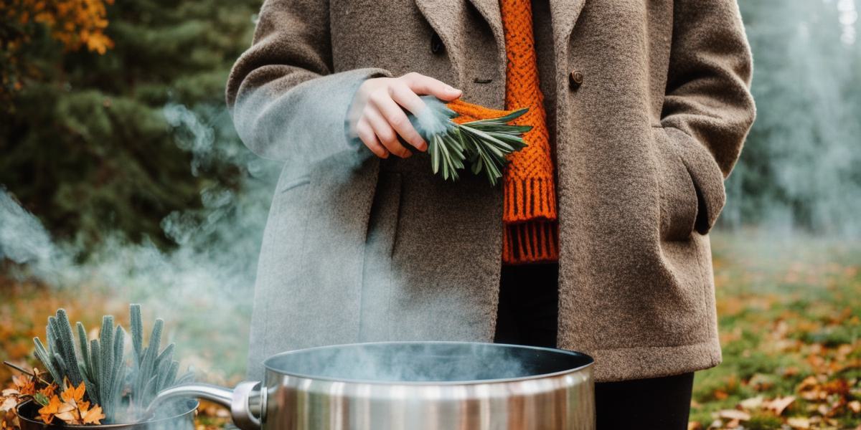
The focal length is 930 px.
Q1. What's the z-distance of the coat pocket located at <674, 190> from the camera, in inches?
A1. 43.7 in

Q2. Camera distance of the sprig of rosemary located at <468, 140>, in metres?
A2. 1.004 m

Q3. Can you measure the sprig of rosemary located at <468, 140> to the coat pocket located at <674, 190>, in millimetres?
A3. 277 mm

